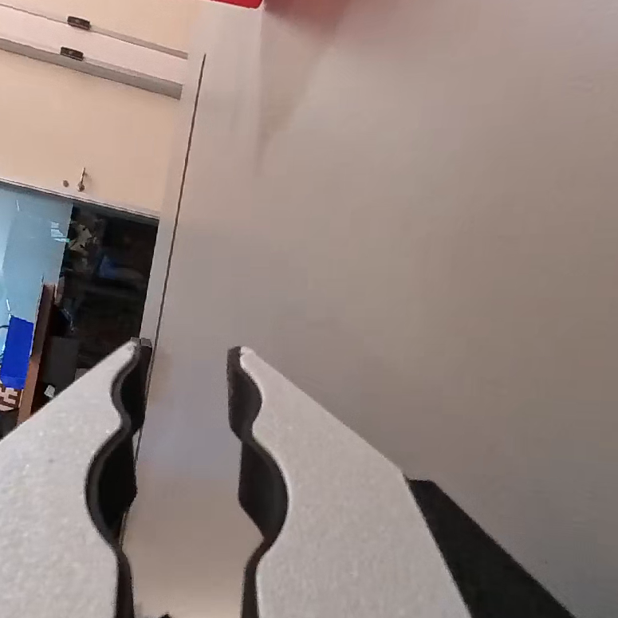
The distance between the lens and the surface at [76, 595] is 6.8cm.
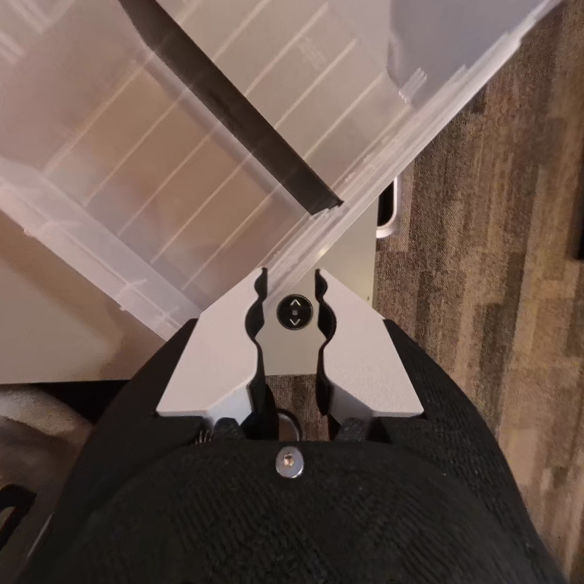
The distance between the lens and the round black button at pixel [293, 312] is 23.5cm.
